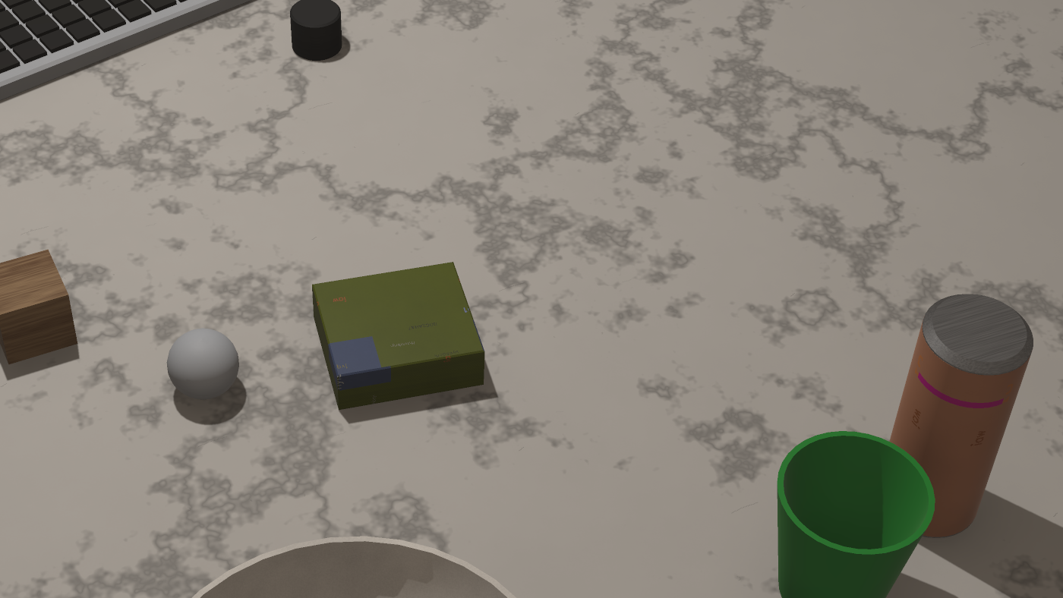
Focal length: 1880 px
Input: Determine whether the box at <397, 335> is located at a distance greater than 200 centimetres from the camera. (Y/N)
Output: N
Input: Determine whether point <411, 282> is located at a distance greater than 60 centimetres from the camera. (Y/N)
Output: Y
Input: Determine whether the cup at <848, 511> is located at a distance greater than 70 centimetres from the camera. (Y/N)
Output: Y
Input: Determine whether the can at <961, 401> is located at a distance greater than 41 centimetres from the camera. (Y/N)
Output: Y
